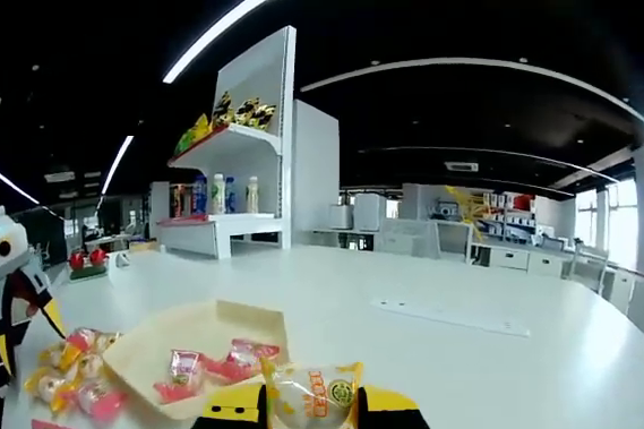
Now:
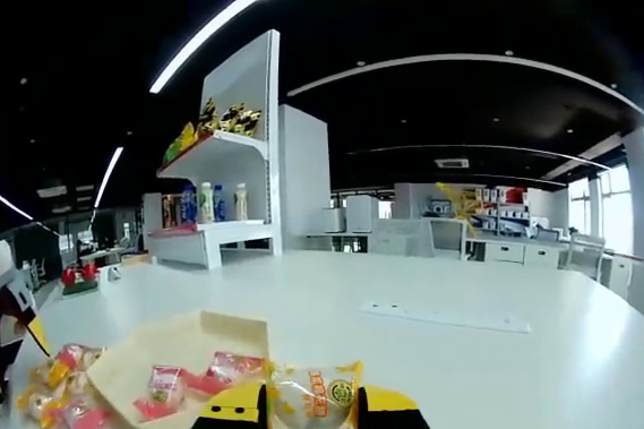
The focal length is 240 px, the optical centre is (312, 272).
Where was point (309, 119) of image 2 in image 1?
[321, 115]
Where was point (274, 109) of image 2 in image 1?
[288, 104]
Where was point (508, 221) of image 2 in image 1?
[514, 227]
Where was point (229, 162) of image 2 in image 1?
[242, 155]
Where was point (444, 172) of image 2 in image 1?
[453, 175]
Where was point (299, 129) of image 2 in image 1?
[310, 125]
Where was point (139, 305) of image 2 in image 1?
[150, 292]
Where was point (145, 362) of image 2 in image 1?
[162, 347]
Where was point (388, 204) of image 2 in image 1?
[396, 203]
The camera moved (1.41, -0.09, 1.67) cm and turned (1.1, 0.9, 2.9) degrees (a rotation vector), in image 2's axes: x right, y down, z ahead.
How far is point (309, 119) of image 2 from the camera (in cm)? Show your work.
Match in image 1: (321, 115)
Lens distortion: too large to triangulate
Depth ≈ 293.4 cm
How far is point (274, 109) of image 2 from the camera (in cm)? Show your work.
Match in image 1: (288, 104)
Lens distortion: too large to triangulate
Depth ≈ 95.0 cm
